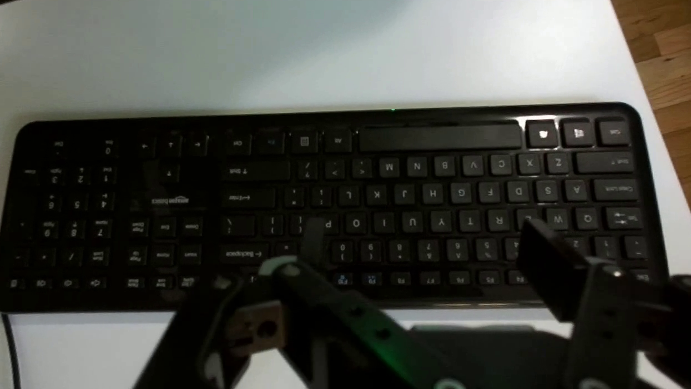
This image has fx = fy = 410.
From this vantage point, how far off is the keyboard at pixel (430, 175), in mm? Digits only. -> 279
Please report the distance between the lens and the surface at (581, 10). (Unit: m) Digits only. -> 0.304
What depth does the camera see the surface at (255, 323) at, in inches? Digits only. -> 4.4
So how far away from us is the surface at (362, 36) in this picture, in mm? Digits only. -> 309
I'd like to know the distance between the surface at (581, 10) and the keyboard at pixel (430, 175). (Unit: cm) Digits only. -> 17.3
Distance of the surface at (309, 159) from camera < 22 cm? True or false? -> False.
